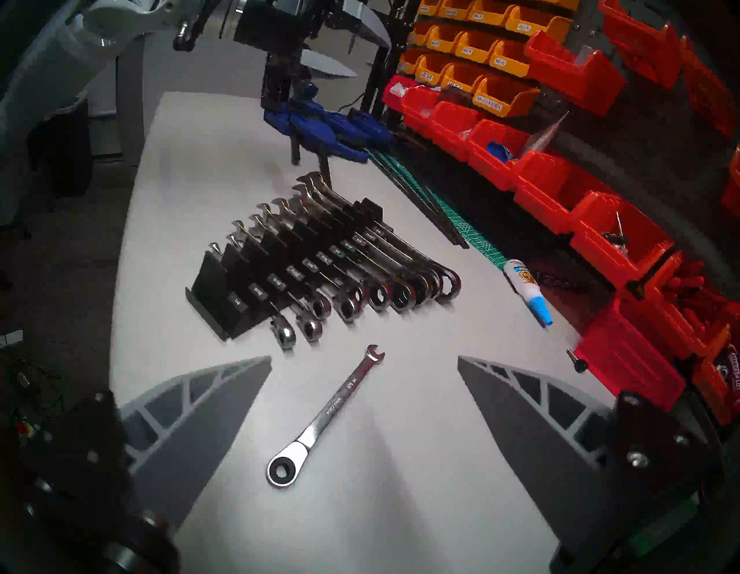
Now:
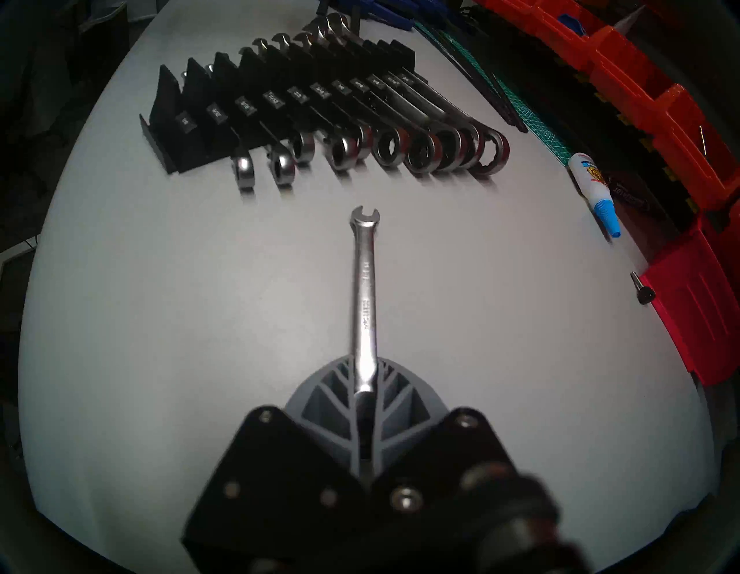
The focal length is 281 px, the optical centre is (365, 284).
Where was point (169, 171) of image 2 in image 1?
[223, 339]
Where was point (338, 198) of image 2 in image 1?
[350, 341]
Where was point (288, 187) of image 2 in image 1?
[316, 341]
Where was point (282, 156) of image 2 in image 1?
[312, 322]
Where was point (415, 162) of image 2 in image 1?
[397, 303]
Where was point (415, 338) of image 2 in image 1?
[425, 442]
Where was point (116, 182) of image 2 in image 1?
[178, 350]
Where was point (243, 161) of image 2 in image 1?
[286, 330]
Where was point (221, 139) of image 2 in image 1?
[262, 309]
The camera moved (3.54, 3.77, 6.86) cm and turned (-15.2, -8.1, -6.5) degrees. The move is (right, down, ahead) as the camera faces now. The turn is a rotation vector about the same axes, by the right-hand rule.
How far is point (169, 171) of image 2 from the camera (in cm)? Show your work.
In image 1: (223, 339)
Lens distortion: too large to triangulate
Depth by eye ≈ 14.4 cm
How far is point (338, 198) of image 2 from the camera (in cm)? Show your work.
In image 1: (350, 341)
Lens distortion: small
With the camera's turn undone = (350, 341) rotated by (15.2, 8.1, 6.5) degrees = (388, 266)
Parallax in y = 266 − 198 = 68 px
Pixels from centre = 266 − 284 = -18 px
Depth = (focal length × move down − pixels from centre × move ahead) ÷ parallax = (281 × 3.77 − (-18) × 6.86) ÷ 68 = (1059.37 − (-123.48)) ÷ 68 = 1182.85 ÷ 68 = 17.4 cm
